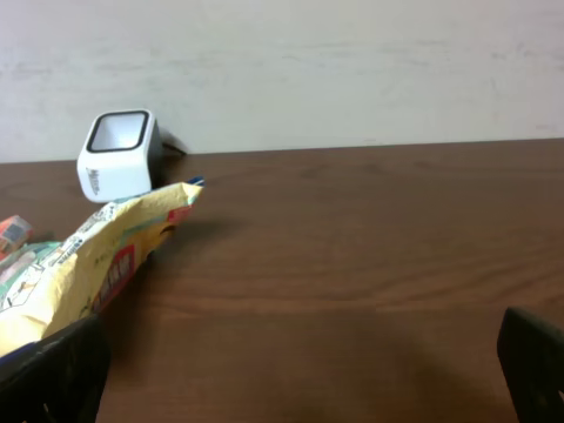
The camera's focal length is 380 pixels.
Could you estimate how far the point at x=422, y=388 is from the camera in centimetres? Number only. 25.1
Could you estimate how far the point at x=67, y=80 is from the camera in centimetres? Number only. 57.7
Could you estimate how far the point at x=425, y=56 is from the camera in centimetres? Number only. 53.9
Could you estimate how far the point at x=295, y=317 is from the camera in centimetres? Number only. 31.5
